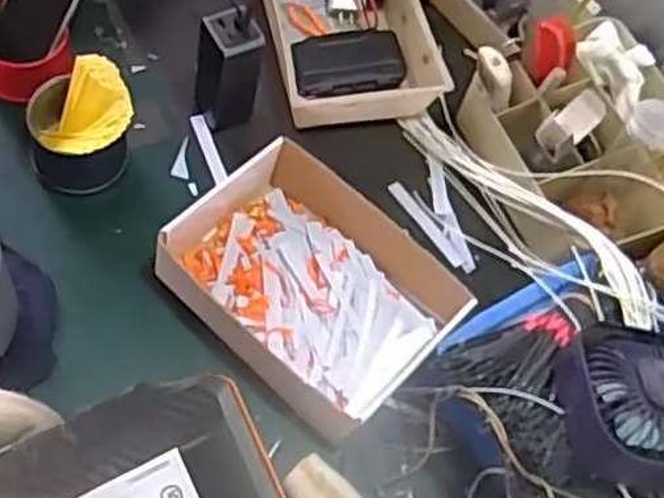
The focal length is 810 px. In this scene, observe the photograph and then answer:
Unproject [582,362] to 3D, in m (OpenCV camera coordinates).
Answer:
(0.188, 0.087, 0.675)

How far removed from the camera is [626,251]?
2.688 ft

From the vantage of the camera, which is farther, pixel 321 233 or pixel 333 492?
pixel 321 233

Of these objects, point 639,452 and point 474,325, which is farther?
point 474,325

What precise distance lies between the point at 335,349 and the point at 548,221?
24.7cm

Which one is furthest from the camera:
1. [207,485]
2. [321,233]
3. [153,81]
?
[153,81]

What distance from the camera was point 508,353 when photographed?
2.339ft

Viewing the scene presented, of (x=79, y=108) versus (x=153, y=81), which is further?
(x=153, y=81)

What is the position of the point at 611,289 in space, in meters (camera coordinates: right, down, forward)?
(0.234, 0.035, 0.758)

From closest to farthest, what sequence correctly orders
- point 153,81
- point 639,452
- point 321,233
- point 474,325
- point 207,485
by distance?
point 207,485 → point 639,452 → point 474,325 → point 321,233 → point 153,81

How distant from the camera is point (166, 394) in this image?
10.93 inches

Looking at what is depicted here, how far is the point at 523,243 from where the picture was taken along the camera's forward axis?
2.809ft

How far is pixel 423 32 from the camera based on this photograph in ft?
3.105

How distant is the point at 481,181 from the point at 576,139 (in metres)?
0.096

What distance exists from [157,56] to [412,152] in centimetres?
31.1

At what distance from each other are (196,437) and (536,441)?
1.437 feet

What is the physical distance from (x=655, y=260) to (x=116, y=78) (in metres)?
0.522

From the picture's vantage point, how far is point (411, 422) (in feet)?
2.559

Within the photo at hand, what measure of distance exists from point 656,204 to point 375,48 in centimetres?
33.3

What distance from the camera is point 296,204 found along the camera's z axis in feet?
2.770

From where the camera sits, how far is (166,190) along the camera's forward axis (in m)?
0.832

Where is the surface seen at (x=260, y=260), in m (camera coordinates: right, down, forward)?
(-0.071, 0.012, 0.796)

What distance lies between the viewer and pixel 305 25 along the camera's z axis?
997 mm
